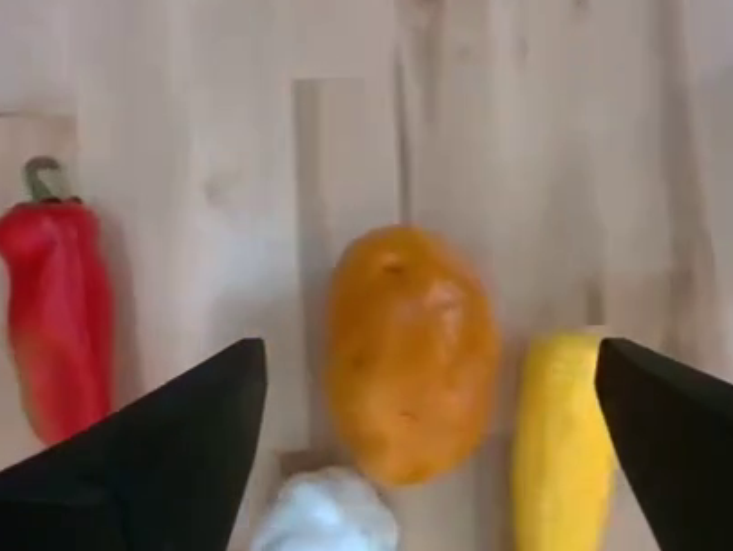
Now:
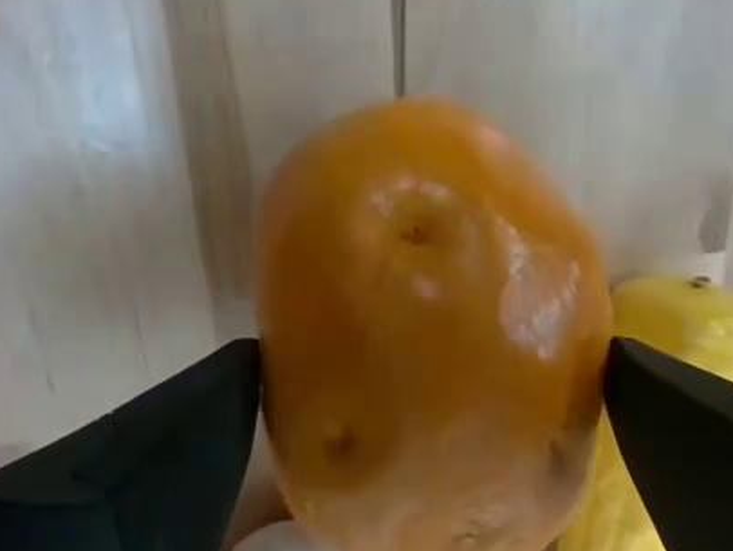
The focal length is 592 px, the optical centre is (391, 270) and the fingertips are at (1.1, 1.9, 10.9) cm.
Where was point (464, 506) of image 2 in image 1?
[406, 394]
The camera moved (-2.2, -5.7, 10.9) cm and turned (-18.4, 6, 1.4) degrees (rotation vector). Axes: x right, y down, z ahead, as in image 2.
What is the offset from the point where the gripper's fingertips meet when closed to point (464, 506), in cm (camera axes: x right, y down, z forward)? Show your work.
In image 1: (406, 394)
Lens distortion: small
Without the rotation = (406, 394) rotated by (18.4, -6, -1.4) degrees = (344, 202)
Disparity in y = 202 - 506 = -304 px
Pixels from centre = 202 - 270 = -68 px
Depth = (focal length * move down - pixels from centre * move ahead) / disparity = (592 * (-5.7) - (-68) * 10.9) / (-304) = (-3374.4 - (-741.2)) / (-304) = -2633.2 / (-304) = 8.7 cm
Right of the camera = (x - centre x) * depth / focal length = (464 - 391) * 8.7 / 592 = 1.1 cm
Down from the camera = (y - centre y) * depth / focal length = (506 - 270) * 8.7 / 592 = 3.5 cm
Offset = (right, down, depth) - fingertips = (1.1, 3.5, 8.7) - (1.1, 1.9, 10.9) = (0.0, 1.6, -2.2) cm
Between the fingers? maybe
